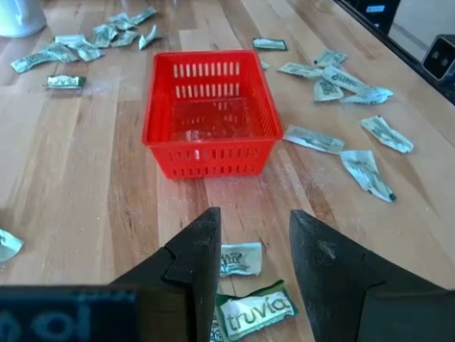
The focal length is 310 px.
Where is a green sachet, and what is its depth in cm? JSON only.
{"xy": [250, 312], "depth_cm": 20.3}
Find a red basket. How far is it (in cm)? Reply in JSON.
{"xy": [187, 114], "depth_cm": 35.8}
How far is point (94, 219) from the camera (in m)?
0.263
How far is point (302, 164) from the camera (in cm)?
30.7
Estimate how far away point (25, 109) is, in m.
0.367
